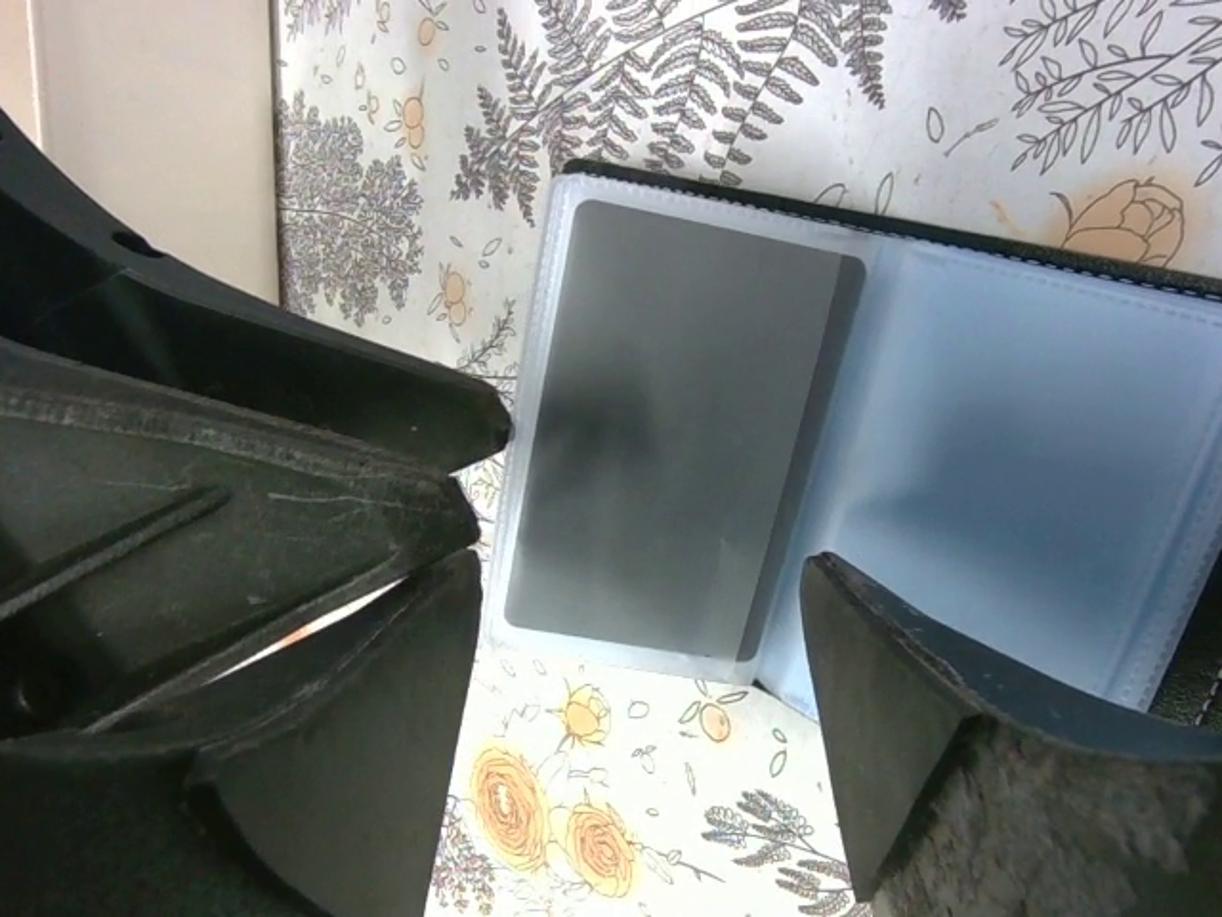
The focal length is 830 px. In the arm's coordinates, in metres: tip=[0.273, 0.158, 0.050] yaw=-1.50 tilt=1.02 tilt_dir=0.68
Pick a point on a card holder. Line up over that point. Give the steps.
Card holder: pixel (1054, 428)
Spot straight below the gripper: (738, 545)
Offset right in the image ≈ 0.058 m
Offset up in the image ≈ 0.026 m
Image right, in the arm's axes = (cos(yaw), sin(yaw)) = (cos(-1.50), sin(-1.50)) = (0.071, -0.997)
Image up, in the arm's axes = (-sin(yaw), cos(yaw)) = (0.997, 0.071)
Move = offset right × image right + offset up × image up = 0.058 × (0.071, -0.997) + 0.026 × (0.997, 0.071) = (0.030, -0.056) m
Goal = tip + move = (0.273, 0.158) + (0.030, -0.056) = (0.303, 0.102) m
Length of the move = √(0.030² + (-0.056)²) = 0.064 m
Lined up to begin with (within 0.02 m)? 0.064 ≥ 0.02, so no
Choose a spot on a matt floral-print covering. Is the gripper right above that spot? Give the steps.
Matt floral-print covering: pixel (1190, 134)
Spot straight below the gripper: (738, 545)
Offset right in the image ≈ 0.073 m
Offset up in the image ≈ 0.071 m
Image right, in the arm's axes = (cos(yaw), sin(yaw)) = (cos(-1.50), sin(-1.50)) = (0.071, -0.997)
Image up, in the arm's axes = (-sin(yaw), cos(yaw)) = (0.997, 0.071)
Move = offset right × image right + offset up × image up = 0.073 × (0.071, -0.997) + 0.071 × (0.997, 0.071) = (0.076, -0.068) m
Goal = tip + move = (0.273, 0.158) + (0.076, -0.068) = (0.349, 0.090) m
Length of the move = √(0.076² + (-0.068)²) = 0.102 m
Lined up (within 0.02 m)? 0.102 ≥ 0.02, so no
